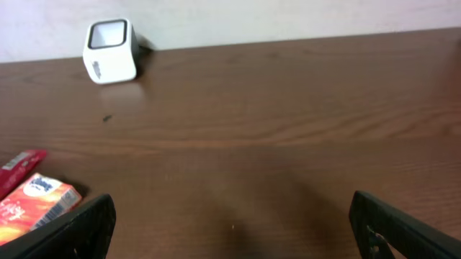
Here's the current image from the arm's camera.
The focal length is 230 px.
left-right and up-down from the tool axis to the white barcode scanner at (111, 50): left 21.5 cm / up 2.5 cm
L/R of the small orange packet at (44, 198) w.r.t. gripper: left
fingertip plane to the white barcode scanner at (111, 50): 36.8 cm
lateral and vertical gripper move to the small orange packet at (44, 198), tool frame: left 18.0 cm / down 8.5 cm
